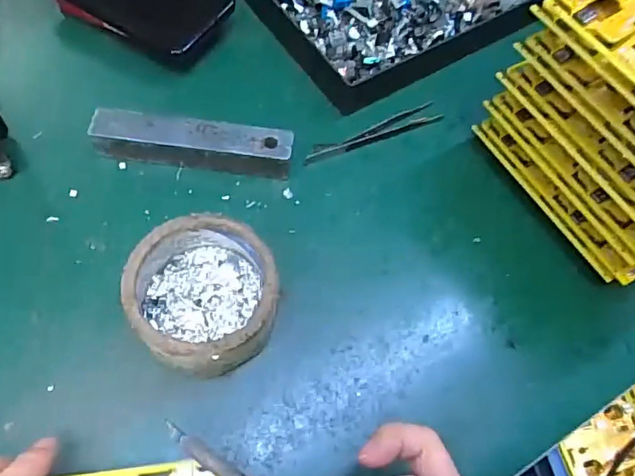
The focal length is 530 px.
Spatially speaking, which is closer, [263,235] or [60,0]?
[263,235]

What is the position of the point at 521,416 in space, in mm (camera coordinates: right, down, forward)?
(123, 108, 327)

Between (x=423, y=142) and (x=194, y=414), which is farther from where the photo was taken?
(x=423, y=142)

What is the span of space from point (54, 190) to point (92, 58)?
127 mm

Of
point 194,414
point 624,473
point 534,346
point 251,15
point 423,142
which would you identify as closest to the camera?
point 194,414

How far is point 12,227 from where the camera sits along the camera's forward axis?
0.343 meters

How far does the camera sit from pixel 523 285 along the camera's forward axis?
35.7cm

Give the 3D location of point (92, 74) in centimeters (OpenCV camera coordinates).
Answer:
(-17.9, -13.0, 41.1)

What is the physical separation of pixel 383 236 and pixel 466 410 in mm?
122

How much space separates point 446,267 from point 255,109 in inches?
7.29

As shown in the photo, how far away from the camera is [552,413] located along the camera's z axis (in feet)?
1.075

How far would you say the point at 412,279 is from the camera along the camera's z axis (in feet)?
1.170

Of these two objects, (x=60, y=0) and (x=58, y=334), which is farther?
(x=60, y=0)

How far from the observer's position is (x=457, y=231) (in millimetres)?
375

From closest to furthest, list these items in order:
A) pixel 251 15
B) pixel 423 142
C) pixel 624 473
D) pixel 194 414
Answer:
1. pixel 194 414
2. pixel 423 142
3. pixel 251 15
4. pixel 624 473

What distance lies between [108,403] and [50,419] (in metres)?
0.032

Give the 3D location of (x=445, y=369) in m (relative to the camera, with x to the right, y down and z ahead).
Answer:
(0.078, 0.081, 0.330)

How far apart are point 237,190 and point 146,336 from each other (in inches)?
5.25

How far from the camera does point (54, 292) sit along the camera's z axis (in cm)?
32.7

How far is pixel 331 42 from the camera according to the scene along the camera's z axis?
0.419m

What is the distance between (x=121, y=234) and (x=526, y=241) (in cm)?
27.5

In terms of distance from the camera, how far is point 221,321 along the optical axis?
1.048 feet

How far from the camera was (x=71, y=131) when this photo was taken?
0.380 m
